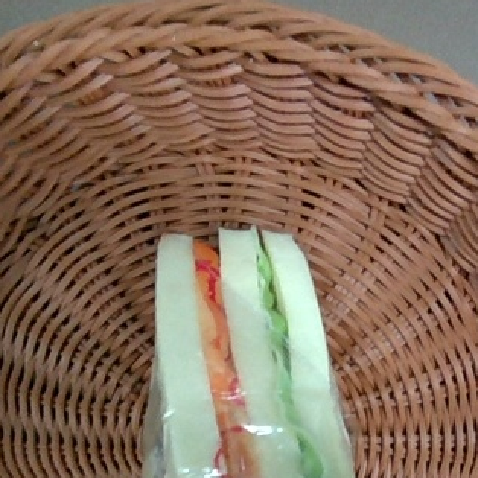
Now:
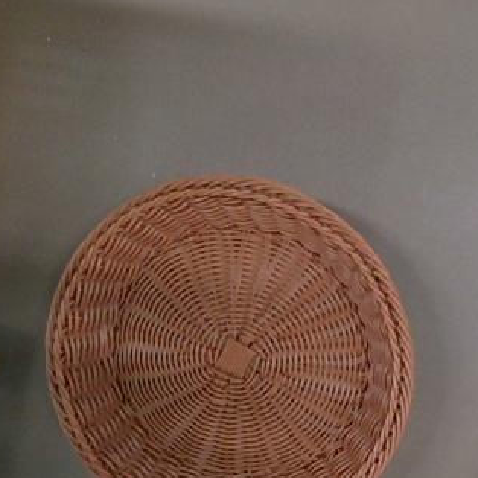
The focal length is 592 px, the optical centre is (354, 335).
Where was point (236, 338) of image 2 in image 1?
hidden
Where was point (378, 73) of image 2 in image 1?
out of view
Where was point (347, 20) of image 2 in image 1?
out of view
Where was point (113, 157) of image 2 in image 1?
out of view
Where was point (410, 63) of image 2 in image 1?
out of view
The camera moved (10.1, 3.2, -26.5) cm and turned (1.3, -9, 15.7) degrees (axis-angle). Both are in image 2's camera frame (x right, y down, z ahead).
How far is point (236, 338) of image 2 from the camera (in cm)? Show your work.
Same point in image 1: hidden, so can't triangulate
Depth ≈ 49.4 cm
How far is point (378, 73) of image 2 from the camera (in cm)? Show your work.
Same point in image 1: out of view, so can't triangulate
Depth ≈ 47.0 cm
